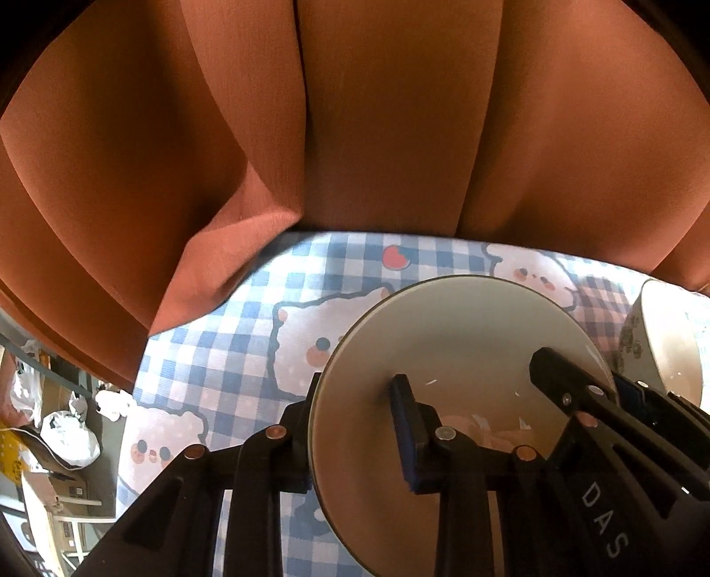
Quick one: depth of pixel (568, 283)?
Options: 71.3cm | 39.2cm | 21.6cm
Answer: 21.6cm
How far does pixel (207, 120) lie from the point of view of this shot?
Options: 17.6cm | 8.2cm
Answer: 17.6cm
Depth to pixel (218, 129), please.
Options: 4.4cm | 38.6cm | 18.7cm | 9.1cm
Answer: 18.7cm
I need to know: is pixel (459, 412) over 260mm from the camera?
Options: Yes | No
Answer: No
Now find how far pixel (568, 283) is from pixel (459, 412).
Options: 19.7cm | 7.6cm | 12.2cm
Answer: 19.7cm
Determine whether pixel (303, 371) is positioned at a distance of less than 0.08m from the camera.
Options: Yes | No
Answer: No
